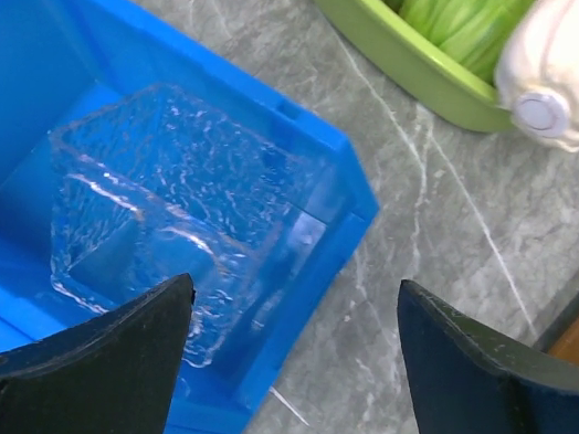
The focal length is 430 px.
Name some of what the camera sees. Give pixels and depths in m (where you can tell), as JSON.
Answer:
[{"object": "clear cup", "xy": [169, 219]}, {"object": "green tray", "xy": [401, 53], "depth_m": 0.293}]

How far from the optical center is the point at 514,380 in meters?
0.065

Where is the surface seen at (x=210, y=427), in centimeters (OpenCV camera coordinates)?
(-3.7, 10.0, 20.1)

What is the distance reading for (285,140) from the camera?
0.745 ft

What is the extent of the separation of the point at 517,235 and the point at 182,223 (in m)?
0.260

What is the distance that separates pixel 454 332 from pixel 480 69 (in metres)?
0.225

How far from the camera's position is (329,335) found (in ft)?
0.966

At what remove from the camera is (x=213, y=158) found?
10.01 inches

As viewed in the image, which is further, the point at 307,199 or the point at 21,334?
the point at 307,199

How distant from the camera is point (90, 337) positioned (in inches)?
3.63

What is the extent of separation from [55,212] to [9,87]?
113mm

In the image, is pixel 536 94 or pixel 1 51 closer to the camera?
pixel 536 94

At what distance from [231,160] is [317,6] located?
0.176 m

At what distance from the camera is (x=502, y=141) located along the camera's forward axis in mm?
341

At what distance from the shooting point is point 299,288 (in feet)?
0.809

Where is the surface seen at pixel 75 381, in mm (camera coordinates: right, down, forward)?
(-38, 30, 78)

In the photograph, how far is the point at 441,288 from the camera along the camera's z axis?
307mm
